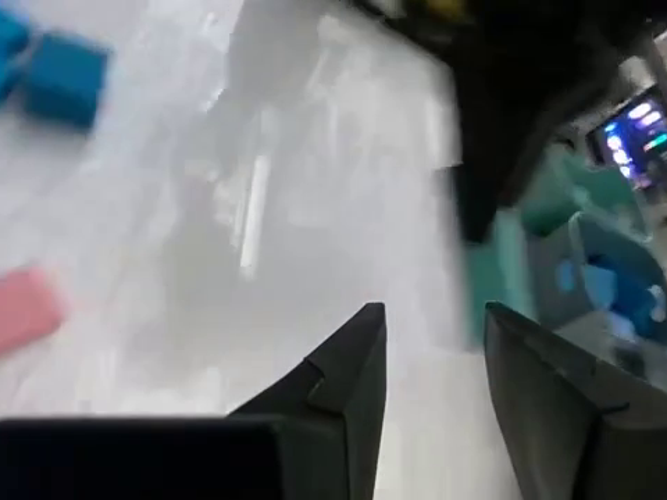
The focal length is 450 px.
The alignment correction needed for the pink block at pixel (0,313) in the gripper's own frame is 152 mm left and 23 mm down.
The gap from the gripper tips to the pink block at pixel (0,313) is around 162 mm.
